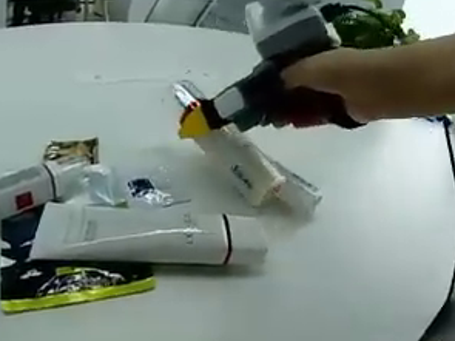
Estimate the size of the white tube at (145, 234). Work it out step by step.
True size ≈ 18.8 cm
Edge pixels: (38, 231), (265, 238)
Size in pixels = √((265 − 38)² + (238 − 231)²) = 227 px
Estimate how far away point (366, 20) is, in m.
0.800
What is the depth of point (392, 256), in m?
0.334
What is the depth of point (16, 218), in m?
0.253
